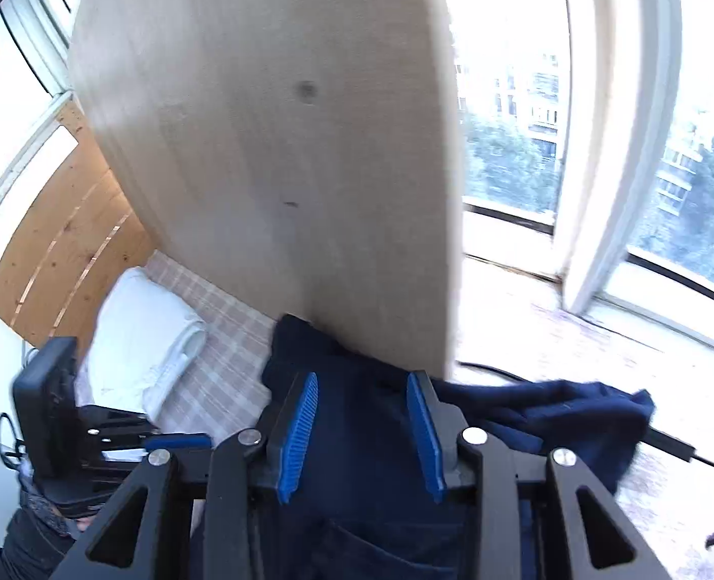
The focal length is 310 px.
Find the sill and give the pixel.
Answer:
(526,283)

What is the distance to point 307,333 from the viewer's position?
0.228 m

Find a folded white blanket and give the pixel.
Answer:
[147,344]

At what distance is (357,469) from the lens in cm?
18.1

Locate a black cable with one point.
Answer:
[683, 453]

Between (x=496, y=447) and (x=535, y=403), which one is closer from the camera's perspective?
(x=496, y=447)

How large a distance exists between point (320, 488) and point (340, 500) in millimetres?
15

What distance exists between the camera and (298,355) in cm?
22.7

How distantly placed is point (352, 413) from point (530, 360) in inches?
5.25

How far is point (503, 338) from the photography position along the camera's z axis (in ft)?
0.702

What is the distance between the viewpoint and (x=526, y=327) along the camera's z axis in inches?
8.29

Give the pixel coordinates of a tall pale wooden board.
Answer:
[279,162]

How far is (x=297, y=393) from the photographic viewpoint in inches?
3.94

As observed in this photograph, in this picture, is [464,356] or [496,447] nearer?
[496,447]

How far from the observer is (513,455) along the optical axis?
0.219ft

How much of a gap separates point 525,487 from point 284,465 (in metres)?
0.065

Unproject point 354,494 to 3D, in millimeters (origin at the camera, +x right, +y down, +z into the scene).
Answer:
(-2, 133, 173)

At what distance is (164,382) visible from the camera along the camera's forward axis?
27.4 centimetres

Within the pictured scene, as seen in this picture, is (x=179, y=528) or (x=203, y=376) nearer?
(x=179, y=528)

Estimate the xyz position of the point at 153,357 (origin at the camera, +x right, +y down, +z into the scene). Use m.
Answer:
(-0.225, 0.073, 0.287)

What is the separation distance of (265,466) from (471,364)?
18.2cm
